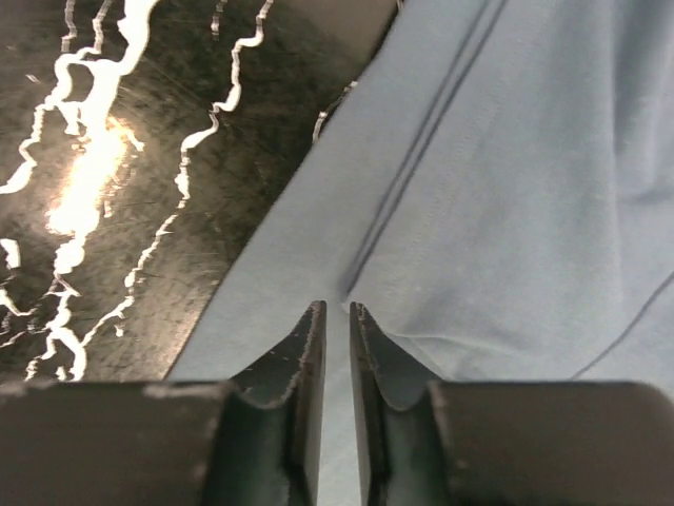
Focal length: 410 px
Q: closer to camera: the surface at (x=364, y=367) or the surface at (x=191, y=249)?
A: The surface at (x=364, y=367)
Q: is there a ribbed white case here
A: No
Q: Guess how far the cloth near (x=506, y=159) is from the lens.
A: Approximately 17.3 cm
